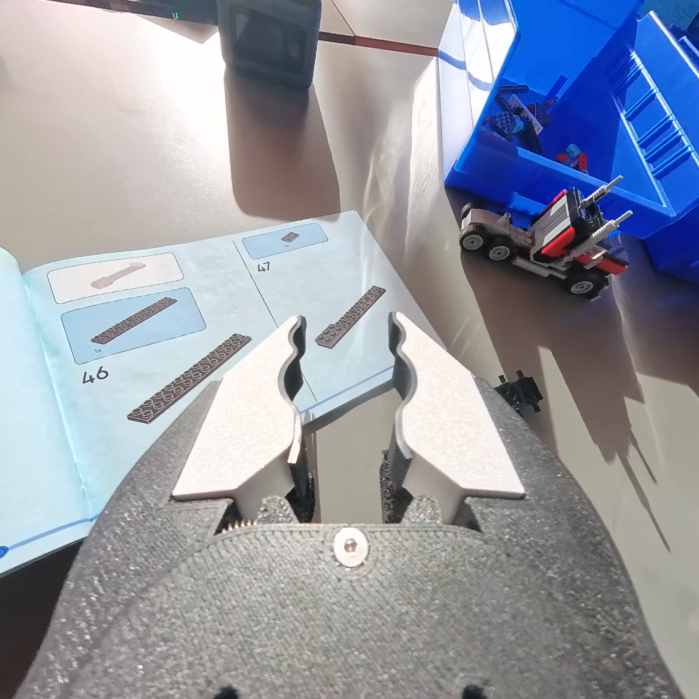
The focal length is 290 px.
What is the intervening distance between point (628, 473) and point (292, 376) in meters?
0.24

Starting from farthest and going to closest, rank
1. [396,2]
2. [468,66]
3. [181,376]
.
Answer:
1. [396,2]
2. [468,66]
3. [181,376]

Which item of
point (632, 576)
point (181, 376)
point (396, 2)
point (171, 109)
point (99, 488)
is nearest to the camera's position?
point (99, 488)

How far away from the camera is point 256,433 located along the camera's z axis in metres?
0.08

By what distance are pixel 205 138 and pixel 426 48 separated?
1.139 ft

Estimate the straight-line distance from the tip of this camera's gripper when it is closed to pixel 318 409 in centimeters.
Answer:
5.1

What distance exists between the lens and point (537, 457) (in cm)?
6.9

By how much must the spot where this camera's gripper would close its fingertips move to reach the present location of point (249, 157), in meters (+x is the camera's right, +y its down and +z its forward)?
(-0.074, -0.125, 0.064)

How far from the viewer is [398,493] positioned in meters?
0.15

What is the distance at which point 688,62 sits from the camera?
0.27 meters

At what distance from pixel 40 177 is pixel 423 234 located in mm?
244

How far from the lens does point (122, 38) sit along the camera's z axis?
22.9cm

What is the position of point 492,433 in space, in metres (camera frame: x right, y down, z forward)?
(0.037, 0.022, 0.075)

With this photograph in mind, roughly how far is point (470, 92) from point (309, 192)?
160 mm

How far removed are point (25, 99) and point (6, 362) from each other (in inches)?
7.55

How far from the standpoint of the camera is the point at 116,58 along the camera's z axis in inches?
8.60

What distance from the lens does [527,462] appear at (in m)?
0.07

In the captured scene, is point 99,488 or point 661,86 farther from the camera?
point 661,86

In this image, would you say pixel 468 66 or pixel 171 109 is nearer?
pixel 171 109

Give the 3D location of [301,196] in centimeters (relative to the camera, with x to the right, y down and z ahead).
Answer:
(-3.5, -11.3, 21.5)

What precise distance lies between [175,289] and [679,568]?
13.40 inches

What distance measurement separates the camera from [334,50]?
310 millimetres

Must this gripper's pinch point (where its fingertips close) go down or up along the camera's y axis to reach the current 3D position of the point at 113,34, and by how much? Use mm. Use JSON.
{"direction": "up", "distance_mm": 228}

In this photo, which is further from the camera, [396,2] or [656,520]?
[396,2]

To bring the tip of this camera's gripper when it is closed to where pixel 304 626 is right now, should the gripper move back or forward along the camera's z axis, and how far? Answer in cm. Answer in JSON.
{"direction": "back", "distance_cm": 11.0}

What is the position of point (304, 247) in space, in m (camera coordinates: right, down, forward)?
(-0.030, -0.069, 0.197)

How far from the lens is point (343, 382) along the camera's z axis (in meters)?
0.17
